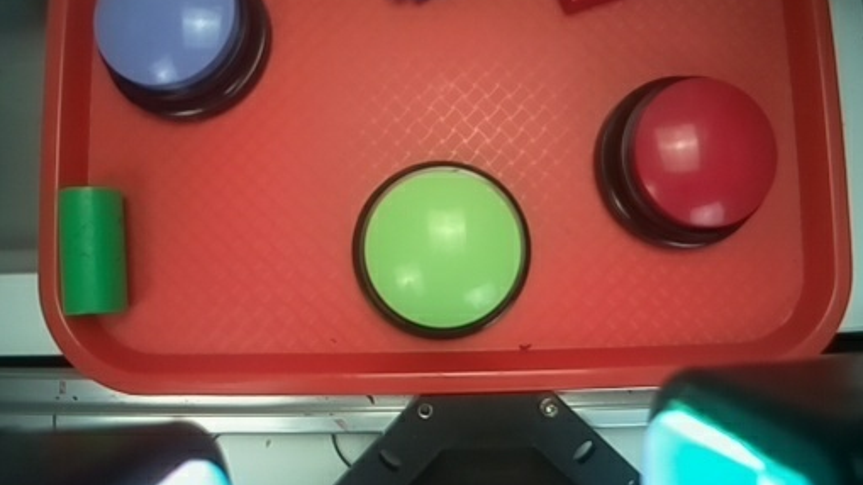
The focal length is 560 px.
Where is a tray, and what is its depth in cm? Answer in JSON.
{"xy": [482, 77], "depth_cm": 28.7}
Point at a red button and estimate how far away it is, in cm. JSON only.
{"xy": [704, 153], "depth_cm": 25.0}
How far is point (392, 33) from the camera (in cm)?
28.7
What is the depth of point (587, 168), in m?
0.288
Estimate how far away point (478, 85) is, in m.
0.287
